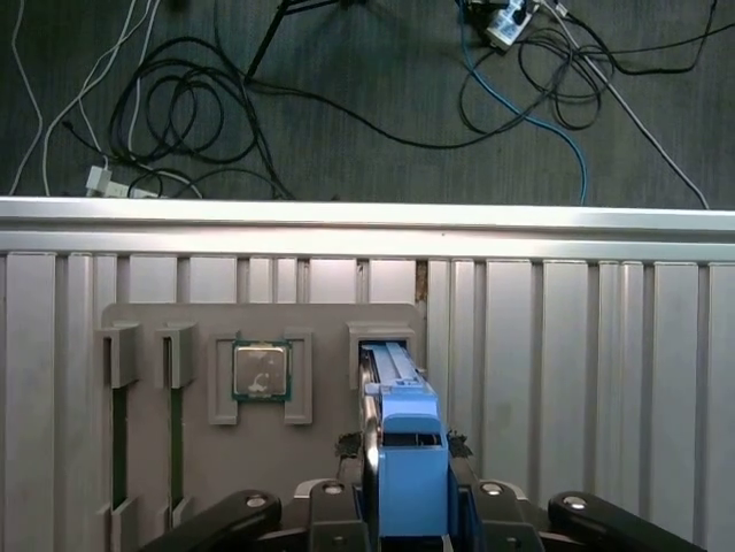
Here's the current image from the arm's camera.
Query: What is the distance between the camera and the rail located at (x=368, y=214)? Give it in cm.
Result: Somewhere near 30.3cm.
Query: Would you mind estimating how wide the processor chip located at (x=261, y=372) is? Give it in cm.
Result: Maybe 3.5cm.
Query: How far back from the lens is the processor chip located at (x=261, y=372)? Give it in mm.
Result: Somewhere near 281mm.
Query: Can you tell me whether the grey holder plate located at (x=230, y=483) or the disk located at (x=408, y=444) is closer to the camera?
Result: The closer one is the disk.
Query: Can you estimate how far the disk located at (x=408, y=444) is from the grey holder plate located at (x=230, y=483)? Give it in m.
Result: Close to 0.204m.
